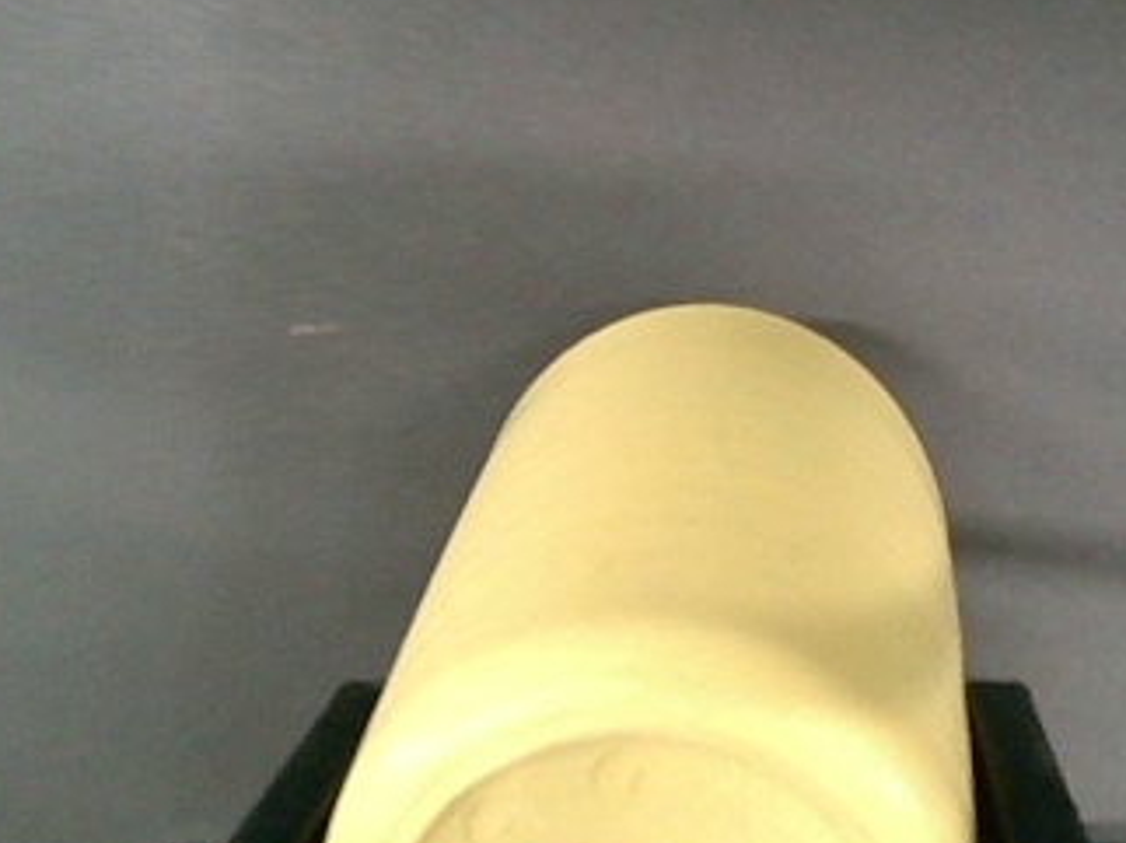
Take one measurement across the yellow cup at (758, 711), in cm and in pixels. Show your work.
Physical size ~ 5.1 cm
Endpoints: (379, 711), (963, 711)
Size in pixels = 963 - 379 = 584 px
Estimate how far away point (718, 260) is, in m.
0.200
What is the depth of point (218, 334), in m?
0.204
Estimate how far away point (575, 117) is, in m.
0.198
